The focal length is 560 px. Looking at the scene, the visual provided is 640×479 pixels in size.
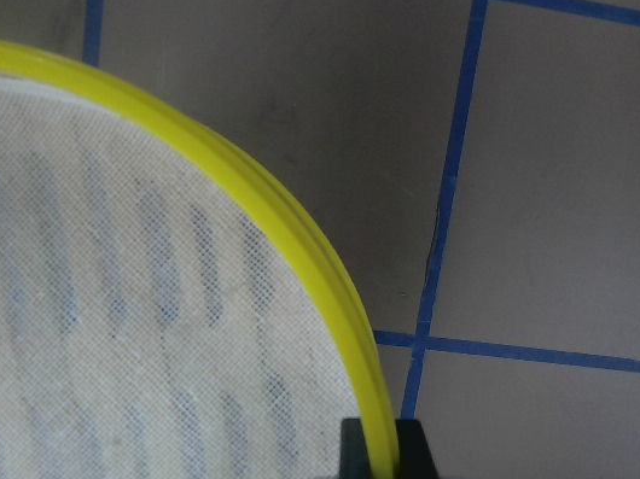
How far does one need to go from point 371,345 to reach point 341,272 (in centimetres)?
2.0

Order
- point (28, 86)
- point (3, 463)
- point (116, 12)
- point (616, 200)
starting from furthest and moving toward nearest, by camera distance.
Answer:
point (616, 200)
point (116, 12)
point (3, 463)
point (28, 86)

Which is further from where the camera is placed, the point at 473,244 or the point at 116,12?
the point at 473,244

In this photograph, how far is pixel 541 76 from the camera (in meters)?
0.363

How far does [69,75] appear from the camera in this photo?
0.118 meters

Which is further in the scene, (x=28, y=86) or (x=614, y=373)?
(x=614, y=373)

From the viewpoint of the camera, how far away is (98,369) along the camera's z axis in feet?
0.542

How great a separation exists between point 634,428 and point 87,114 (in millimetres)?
438

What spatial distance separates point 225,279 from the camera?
153 mm

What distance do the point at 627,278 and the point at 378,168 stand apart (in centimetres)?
19.7

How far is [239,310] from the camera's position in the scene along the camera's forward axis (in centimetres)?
15.4

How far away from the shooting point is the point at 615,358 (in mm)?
402

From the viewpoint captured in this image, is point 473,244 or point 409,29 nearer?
point 409,29

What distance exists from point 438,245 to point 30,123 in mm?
283

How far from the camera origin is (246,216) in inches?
5.81

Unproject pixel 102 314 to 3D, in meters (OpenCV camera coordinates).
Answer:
(-0.062, 0.021, 0.162)

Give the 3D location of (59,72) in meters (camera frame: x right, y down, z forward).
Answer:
(-0.054, -0.035, 0.118)

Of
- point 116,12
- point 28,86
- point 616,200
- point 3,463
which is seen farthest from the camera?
point 616,200

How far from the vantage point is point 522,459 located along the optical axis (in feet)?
1.356

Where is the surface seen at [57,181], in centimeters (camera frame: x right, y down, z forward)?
(-7.0, -1.6, 15.3)

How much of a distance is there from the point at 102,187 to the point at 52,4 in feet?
0.830

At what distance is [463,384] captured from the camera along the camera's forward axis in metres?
0.400

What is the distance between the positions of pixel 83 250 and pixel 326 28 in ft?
0.811
